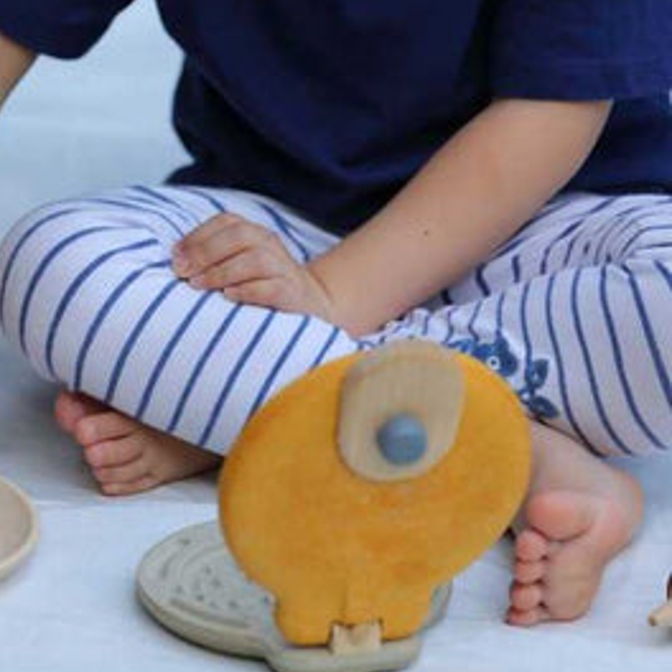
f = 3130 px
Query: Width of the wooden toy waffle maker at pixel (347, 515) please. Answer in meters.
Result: 0.114 meters.
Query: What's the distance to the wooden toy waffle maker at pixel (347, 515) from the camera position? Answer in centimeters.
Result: 129.5 centimeters.
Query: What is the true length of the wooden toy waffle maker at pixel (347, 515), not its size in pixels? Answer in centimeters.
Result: 17.0 centimeters.
